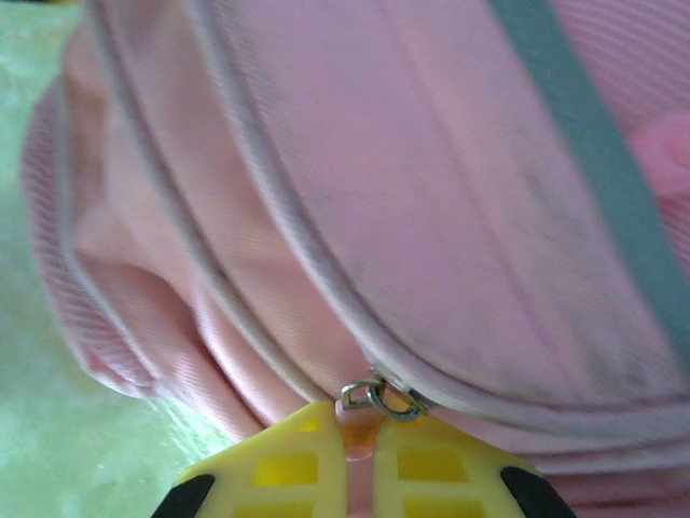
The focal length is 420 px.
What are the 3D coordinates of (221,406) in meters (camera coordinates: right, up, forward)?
(-0.037, -0.043, 0.123)

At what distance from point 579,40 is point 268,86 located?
0.205 feet

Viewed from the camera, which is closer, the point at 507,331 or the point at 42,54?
the point at 507,331

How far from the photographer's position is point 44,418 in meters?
0.206

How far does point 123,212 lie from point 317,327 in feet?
0.250

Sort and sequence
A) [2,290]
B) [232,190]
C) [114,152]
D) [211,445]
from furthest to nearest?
[2,290] > [211,445] > [114,152] > [232,190]

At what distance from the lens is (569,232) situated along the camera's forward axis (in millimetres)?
75

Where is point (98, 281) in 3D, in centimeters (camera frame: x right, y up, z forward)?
(-7.8, -0.7, 13.1)

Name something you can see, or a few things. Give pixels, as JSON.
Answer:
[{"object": "slider", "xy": [377, 397]}]

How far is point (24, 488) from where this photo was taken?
0.660 feet

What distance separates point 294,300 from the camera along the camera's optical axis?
9.7 centimetres

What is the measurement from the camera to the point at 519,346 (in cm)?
7.7

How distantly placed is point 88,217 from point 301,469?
0.360 feet

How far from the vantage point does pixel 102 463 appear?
0.197 meters

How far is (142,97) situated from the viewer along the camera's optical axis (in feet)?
0.366

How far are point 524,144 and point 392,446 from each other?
0.194ft

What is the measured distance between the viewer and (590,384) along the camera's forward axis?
0.078 meters

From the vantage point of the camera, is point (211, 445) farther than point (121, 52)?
Yes
